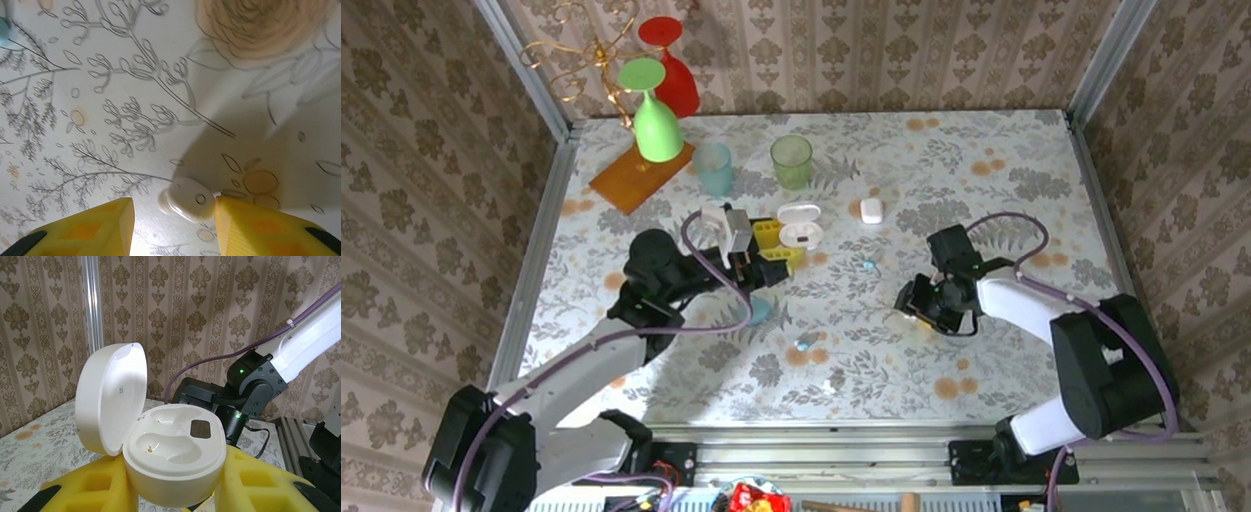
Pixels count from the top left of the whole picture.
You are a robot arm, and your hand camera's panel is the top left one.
> What's the camera depth reading for the tiny glossy white earbud at (186,198)?
86 millimetres
> Which is nearer to us in this shot, the point at (252,38) or the point at (11,130)?
The point at (252,38)
> Give me the range from the camera to the point at (84,199).
135 millimetres
> Compute the depth difference, the point at (45,94) minus the point at (282,87).
47 millimetres
> Does the camera see the point at (250,65) at a greater distance than the point at (51,146)? Answer yes or no.
No
> How far are the point at (250,65) and the point at (252,38) from each other?
9 millimetres
